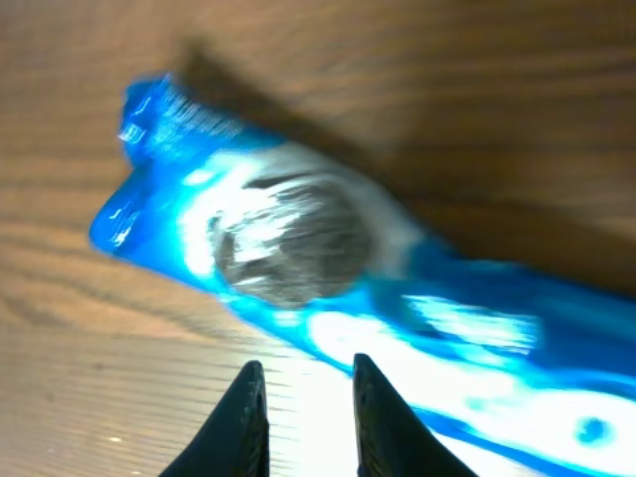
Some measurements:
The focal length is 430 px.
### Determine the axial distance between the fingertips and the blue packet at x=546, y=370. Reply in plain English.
Projected onto the approach axis, the distance from the fingertips to the blue packet at x=546, y=370 comes to 0.008 meters.

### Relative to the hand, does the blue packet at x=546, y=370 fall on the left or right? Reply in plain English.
Horizontally, the blue packet at x=546, y=370 is offset from the gripper to the right.

